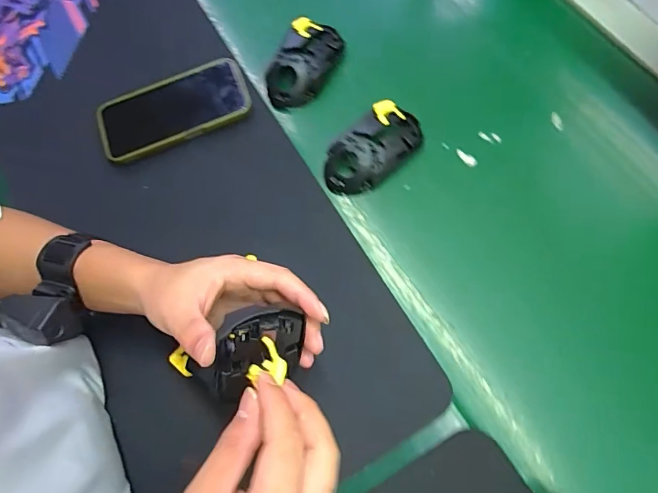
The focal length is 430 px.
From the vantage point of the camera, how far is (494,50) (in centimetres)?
59.6

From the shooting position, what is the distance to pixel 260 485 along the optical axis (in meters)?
0.200

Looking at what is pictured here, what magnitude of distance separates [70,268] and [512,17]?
23.41 inches

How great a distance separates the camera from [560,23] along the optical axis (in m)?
0.537

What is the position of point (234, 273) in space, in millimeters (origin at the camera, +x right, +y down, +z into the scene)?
(-66, 19, 304)

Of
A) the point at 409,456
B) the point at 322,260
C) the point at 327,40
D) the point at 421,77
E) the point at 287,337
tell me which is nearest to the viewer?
the point at 287,337

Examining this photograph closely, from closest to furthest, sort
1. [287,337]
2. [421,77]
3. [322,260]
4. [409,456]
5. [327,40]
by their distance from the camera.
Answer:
[287,337] < [409,456] < [322,260] < [327,40] < [421,77]

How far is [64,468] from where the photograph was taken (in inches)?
11.21

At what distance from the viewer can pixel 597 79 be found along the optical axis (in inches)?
20.51

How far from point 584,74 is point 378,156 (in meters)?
0.299

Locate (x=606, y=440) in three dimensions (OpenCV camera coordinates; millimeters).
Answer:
(322, 226, 501)

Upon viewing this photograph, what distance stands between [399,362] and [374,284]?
3.09 inches

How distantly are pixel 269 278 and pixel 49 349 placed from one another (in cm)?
17.6

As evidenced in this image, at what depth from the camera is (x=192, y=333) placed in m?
0.270

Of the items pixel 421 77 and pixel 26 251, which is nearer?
pixel 26 251

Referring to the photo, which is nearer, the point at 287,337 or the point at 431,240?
the point at 287,337

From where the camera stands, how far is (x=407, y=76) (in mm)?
698

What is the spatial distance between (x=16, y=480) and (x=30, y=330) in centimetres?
11.0

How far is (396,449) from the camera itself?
1.223 ft

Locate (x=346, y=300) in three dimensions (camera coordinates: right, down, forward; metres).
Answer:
(0.017, 0.054, 0.433)

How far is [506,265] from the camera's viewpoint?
527 mm

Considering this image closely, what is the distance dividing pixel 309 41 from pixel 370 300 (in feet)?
0.993

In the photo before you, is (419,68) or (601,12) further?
(419,68)
